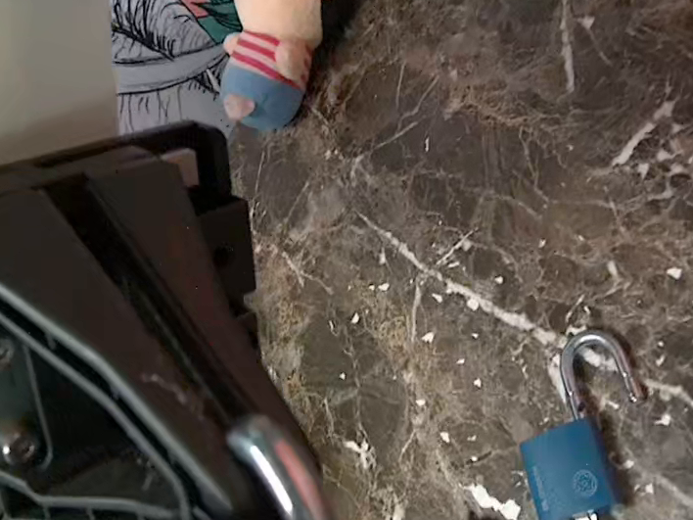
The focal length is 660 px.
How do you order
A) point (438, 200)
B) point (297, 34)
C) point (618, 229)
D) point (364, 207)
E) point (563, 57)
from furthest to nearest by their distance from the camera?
point (297, 34) > point (364, 207) > point (438, 200) > point (563, 57) > point (618, 229)

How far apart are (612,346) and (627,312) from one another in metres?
0.017

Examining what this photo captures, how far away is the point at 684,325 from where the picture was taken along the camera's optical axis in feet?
0.974

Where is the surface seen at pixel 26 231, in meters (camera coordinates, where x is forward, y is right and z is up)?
(0.120, -0.059, 0.005)

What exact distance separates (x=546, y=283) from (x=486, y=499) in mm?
106

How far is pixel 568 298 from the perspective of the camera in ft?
1.120

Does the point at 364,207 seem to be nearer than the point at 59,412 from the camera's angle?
No

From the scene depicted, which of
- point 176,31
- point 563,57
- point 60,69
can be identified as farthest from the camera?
point 176,31

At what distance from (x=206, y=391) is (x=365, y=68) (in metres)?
0.462

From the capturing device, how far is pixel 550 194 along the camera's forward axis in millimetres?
366

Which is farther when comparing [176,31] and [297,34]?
[176,31]

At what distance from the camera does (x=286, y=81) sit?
55.9 cm

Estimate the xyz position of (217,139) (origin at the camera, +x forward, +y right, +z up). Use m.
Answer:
(0.175, -0.035, 0.031)

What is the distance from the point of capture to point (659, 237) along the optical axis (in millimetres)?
315

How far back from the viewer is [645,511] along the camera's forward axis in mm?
291

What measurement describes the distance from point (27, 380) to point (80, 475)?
0.020m

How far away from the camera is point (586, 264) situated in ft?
1.112

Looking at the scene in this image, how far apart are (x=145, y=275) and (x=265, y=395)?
0.108ft

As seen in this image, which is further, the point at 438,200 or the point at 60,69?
the point at 438,200

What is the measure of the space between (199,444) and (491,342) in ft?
0.956

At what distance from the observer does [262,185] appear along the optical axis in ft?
1.997

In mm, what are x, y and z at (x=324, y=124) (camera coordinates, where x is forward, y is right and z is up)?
(558, -19, 110)

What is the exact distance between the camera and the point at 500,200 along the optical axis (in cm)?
39.2
